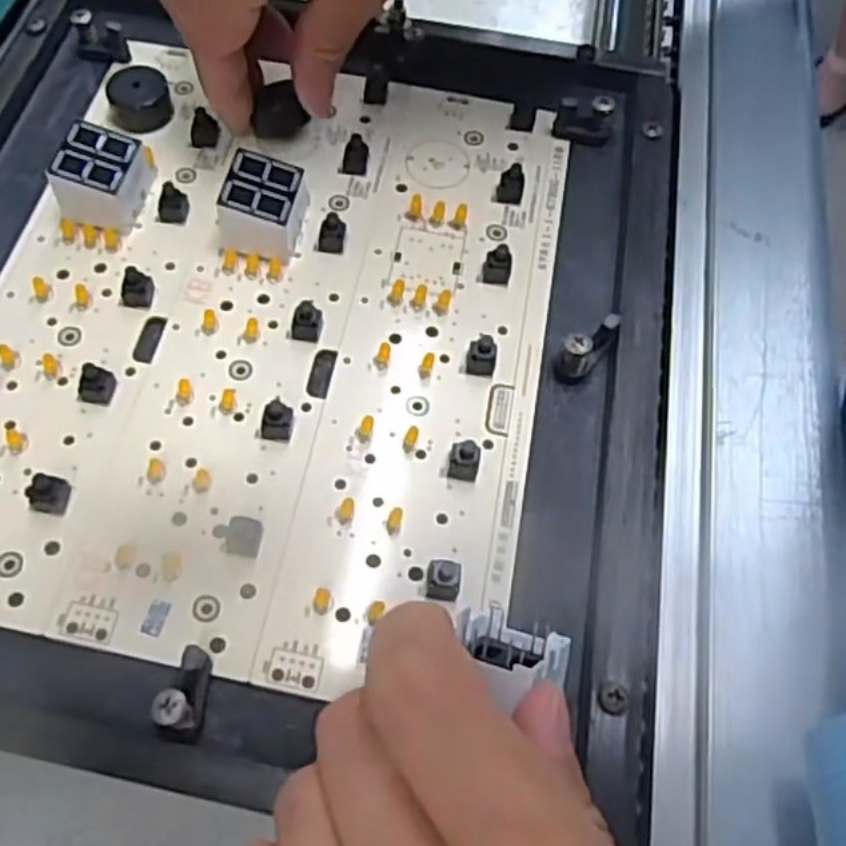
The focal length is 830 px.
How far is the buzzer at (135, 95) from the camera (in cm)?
28.9
